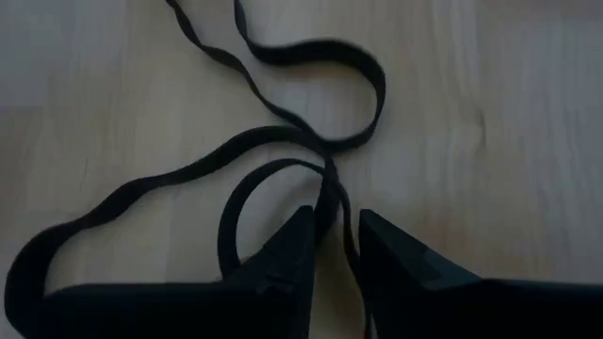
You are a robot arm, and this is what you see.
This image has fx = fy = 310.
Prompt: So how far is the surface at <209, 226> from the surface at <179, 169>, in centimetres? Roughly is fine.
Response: 3 cm

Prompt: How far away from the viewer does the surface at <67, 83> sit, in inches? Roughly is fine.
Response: 6 in

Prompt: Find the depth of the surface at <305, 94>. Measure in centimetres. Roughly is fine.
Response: 13 cm

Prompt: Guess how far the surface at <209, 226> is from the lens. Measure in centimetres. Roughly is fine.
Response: 13 cm

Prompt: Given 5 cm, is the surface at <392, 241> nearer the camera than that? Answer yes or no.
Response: no

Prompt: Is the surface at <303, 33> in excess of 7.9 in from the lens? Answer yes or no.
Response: no

